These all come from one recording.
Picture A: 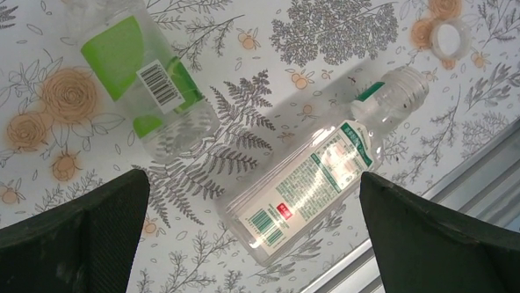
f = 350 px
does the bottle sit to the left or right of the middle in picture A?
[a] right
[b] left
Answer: [b]
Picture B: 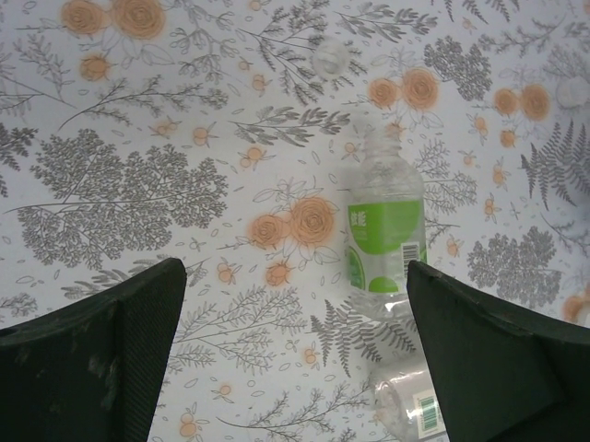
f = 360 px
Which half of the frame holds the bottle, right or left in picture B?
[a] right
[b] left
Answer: [a]
